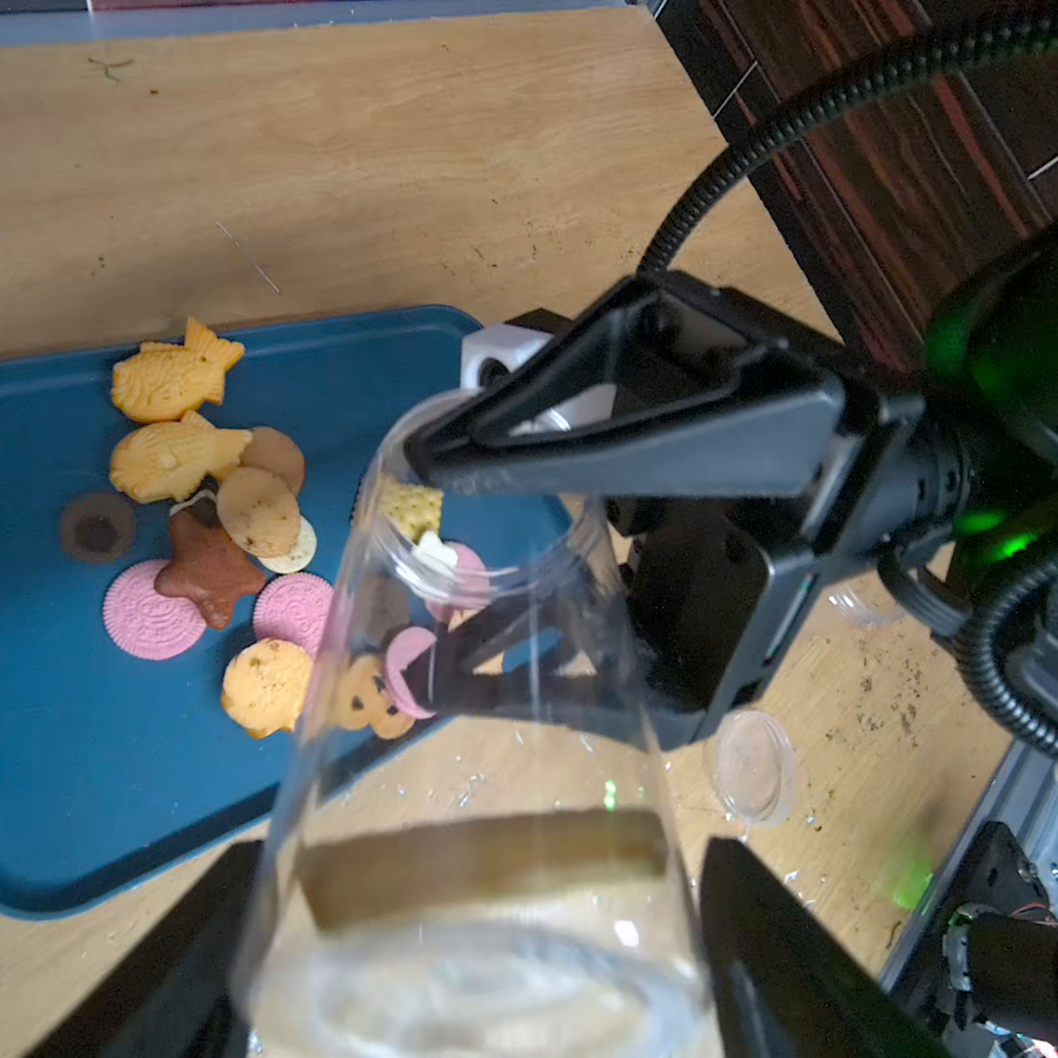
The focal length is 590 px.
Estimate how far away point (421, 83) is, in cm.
43.4
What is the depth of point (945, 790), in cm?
45.7
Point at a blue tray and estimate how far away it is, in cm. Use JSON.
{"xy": [99, 773], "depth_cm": 24.9}
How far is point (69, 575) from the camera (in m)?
0.26
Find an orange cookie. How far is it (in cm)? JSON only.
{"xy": [257, 504], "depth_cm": 29.1}
